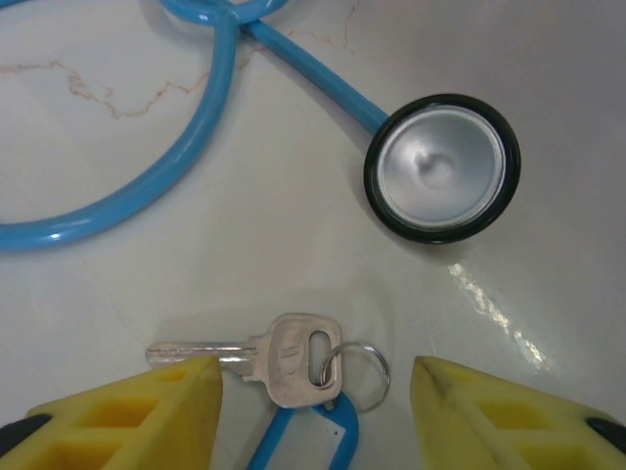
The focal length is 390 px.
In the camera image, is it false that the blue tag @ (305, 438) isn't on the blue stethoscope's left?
Yes
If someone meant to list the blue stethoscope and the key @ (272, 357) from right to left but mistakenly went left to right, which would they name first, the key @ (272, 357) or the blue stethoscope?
The key
